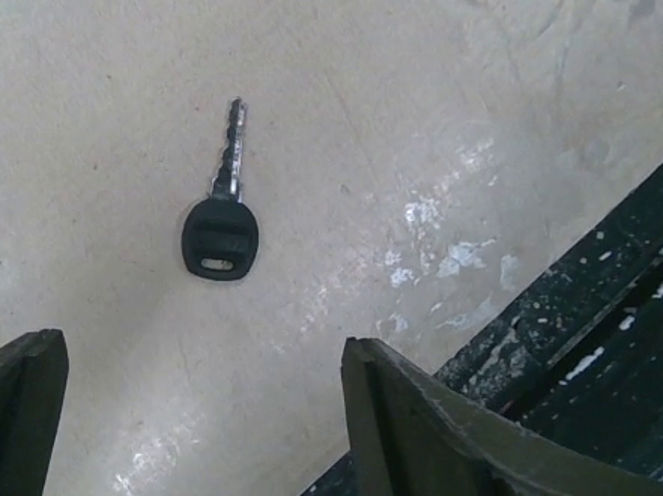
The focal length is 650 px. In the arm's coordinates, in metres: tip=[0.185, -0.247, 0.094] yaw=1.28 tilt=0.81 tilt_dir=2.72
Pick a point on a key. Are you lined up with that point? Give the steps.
Key: pixel (218, 215)
Where the gripper would land if lowered straight down: (180, 301)
Error right in the image ≈ 0.013 m
Error up in the image ≈ 0.031 m
Image right, in the arm's axes = (cos(yaw), sin(yaw)) = (cos(1.28), sin(1.28)) = (0.287, 0.958)
Image up, in the arm's axes = (-sin(yaw), cos(yaw)) = (-0.958, 0.287)
Move = error right · image right + error up · image up = 0.013 · (0.287, 0.958) + 0.031 · (-0.958, 0.287) = (-0.026, 0.021) m
New position = tip + move = (0.185, -0.247) + (-0.026, 0.021) = (0.159, -0.226) m
Length of the move = √((-0.026)² + 0.021²) = 0.033 m
Lined up (within 0.02 m)? 0.033 ≥ 0.02, so no
